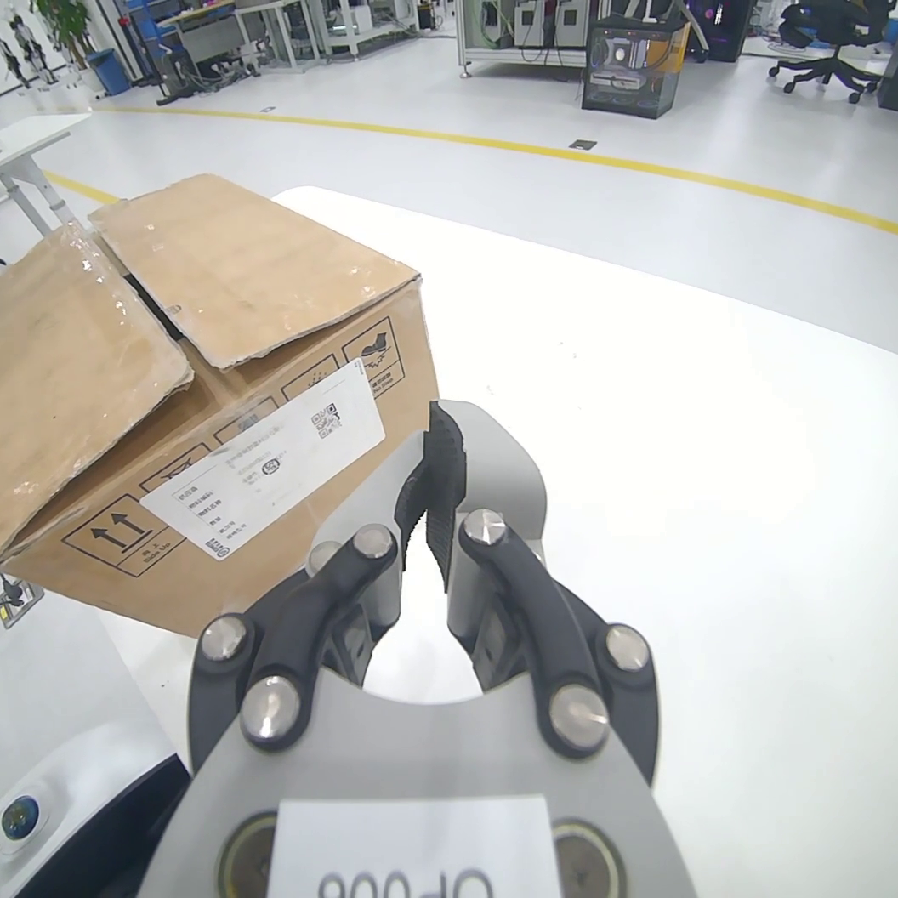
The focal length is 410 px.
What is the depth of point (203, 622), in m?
0.27
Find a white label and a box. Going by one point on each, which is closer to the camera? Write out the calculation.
White label: pixel (273, 466), depth ≈ 22.9 cm
Box: pixel (106, 406), depth ≈ 18.4 cm
Depths: 18.4 < 22.9
Answer: box
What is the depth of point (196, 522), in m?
0.22
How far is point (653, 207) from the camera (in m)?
1.58
